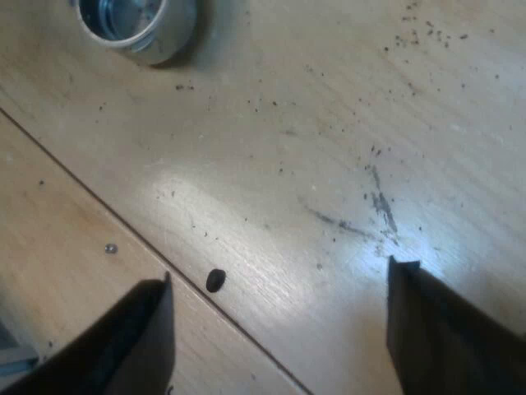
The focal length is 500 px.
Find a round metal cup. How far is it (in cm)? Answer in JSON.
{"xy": [136, 25], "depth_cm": 28.7}
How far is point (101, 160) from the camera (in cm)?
29.6
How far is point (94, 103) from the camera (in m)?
0.30
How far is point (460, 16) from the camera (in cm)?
22.7
